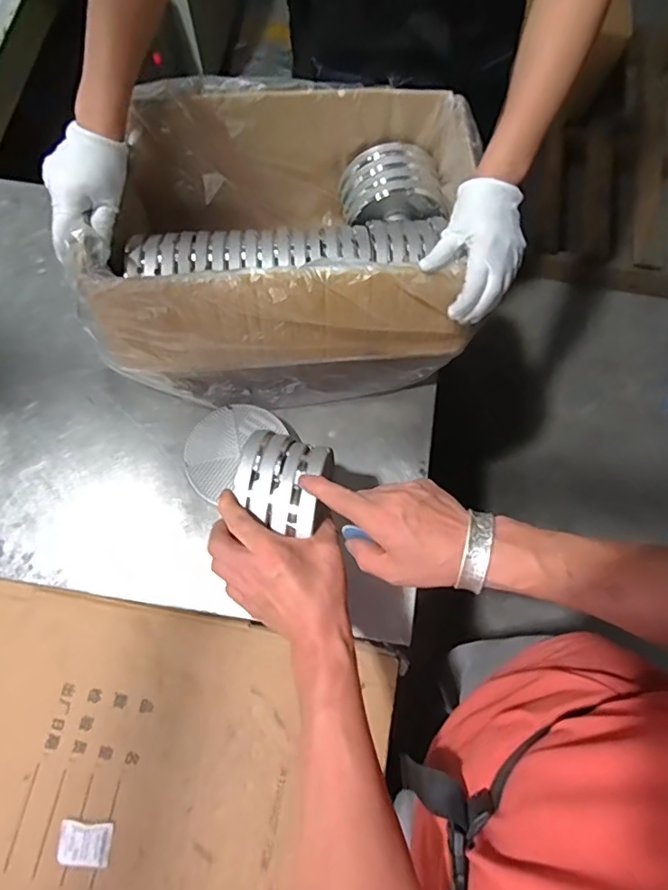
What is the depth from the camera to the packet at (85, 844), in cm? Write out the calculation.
Opposite edges: (57, 845), (111, 845)
True size parallel to the image plane ≈ 6.1 cm
Size in pixels = 111 - 57 = 54 px
Focal length ≈ 520 px
Depth = focal length · true size / size in pixels = 520 · 6.1 / 54 = 58.7 cm
